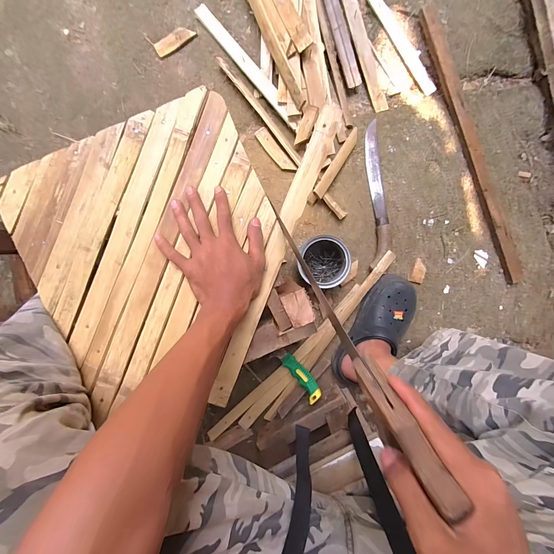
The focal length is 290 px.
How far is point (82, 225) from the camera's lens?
1.316ft

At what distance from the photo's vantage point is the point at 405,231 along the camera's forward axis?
0.690 metres

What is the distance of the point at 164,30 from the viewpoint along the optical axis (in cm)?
66.9

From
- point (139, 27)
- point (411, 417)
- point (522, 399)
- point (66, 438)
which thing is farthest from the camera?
point (139, 27)

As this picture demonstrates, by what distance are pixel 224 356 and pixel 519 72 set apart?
92.6 centimetres

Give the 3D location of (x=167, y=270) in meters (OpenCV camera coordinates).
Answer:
(-0.156, -0.009, 0.403)

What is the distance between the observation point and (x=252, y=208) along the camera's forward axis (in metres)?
0.404

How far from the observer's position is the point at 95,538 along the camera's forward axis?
6.34 inches

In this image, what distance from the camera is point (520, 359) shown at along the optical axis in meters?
0.450

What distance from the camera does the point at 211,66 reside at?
671 millimetres

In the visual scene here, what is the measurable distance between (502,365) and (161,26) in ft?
3.262

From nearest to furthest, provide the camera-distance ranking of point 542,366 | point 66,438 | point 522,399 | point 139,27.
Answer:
1. point 66,438
2. point 522,399
3. point 542,366
4. point 139,27

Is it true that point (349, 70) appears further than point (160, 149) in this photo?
Yes

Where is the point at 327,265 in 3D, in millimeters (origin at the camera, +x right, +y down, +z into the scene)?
(119, -28, 670)

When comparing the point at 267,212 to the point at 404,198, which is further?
the point at 404,198

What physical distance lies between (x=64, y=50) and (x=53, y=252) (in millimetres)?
606

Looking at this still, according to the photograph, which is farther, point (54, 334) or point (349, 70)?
point (349, 70)

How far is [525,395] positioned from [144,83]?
0.946 m

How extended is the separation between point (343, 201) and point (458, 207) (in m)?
0.278

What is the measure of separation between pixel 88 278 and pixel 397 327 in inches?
23.28

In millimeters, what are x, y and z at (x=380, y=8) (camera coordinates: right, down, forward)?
(241, -625, 664)

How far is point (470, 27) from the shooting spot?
2.174 ft

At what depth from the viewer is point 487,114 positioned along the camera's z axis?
0.671 metres
